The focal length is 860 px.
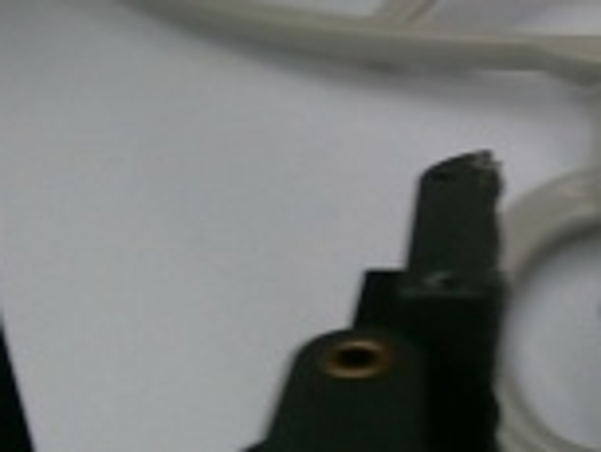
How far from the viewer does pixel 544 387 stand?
154 millimetres

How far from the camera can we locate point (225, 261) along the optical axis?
195mm

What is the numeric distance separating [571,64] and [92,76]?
0.131 metres

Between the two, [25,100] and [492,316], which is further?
[25,100]

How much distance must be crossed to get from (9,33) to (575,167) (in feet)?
0.574

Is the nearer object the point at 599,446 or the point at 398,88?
the point at 599,446

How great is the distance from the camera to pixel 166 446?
177 mm

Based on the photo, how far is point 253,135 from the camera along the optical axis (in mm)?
212

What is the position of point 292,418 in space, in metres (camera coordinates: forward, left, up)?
(0.068, 0.000, -0.015)

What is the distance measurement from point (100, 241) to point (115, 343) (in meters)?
0.028

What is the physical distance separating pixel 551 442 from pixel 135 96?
0.142 m

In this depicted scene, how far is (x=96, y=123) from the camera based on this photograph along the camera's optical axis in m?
0.233

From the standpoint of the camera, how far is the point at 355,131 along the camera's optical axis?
0.202m

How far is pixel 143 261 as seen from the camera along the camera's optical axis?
20.3 centimetres

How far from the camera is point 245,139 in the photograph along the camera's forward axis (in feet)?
0.695

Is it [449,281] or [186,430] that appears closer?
[449,281]

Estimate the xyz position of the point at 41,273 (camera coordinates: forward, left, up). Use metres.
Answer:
(0.212, 0.058, -0.010)

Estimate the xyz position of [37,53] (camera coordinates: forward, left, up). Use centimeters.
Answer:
(25.7, 7.3, 5.0)

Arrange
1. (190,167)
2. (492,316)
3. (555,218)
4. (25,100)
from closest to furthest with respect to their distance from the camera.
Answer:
(492,316) < (555,218) < (190,167) < (25,100)

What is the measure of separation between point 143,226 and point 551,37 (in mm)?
104

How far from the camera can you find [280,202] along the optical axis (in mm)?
198

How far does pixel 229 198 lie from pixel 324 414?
0.456 feet

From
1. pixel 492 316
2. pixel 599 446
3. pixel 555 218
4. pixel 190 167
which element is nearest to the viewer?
pixel 492 316
